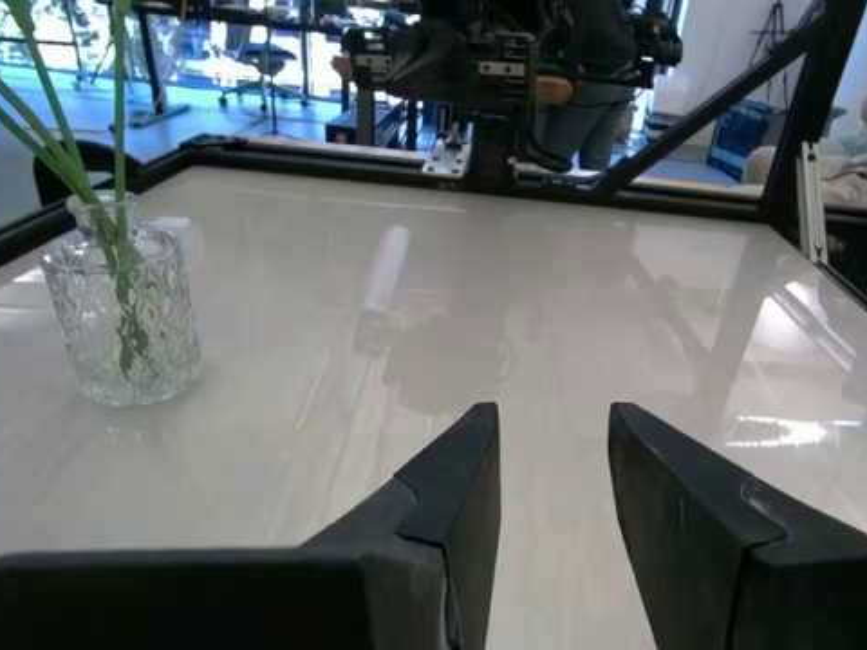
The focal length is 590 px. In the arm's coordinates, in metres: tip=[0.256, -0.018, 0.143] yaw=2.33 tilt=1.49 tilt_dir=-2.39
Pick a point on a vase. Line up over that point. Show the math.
Vase: pixel (116, 273)
Spot straight below the gripper: below the image
Gap right in the image ~ -0.205 m
Gap up in the image ~ 0.193 m
Image right, in the arm's axes = (cos(yaw), sin(yaw)) = (cos(2.33), sin(2.33)) = (-0.688, 0.725)
Image up, in the arm's axes = (-sin(yaw), cos(yaw)) = (-0.725, -0.688)
Move = gap right * image right + gap up * image up = -0.205 * (-0.688, 0.725) + 0.193 * (-0.725, -0.688) = (0.001, -0.281) m
Goal = tip + move = (0.256, -0.018) + (0.001, -0.281) = (0.257, -0.299) m
Distance to move = sqrt(0.001**2 + (-0.281)**2) = 0.281 m
Lined up before the move (within 0.02 m)? 0.281 >= 0.02, so no
